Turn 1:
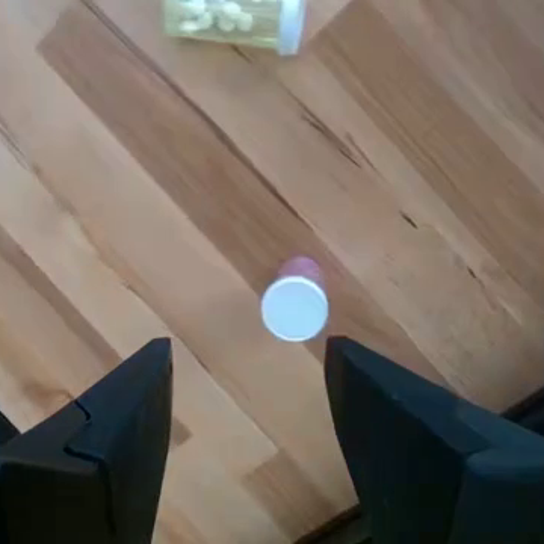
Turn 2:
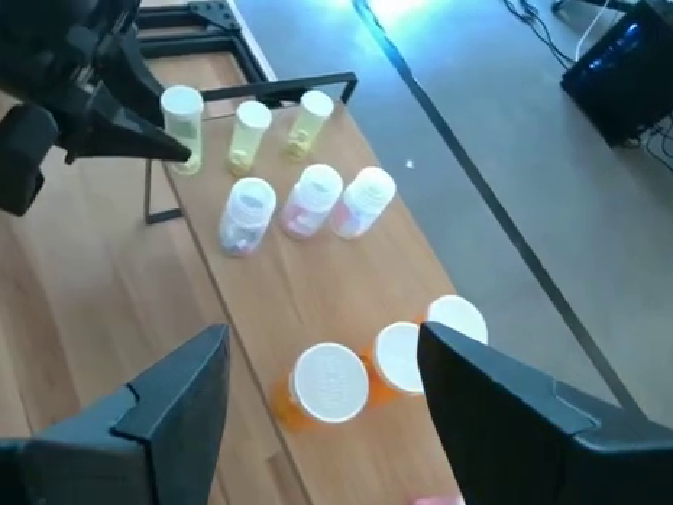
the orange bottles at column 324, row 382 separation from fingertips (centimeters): 16.7
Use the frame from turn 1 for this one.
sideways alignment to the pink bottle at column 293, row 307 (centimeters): right by 2.3
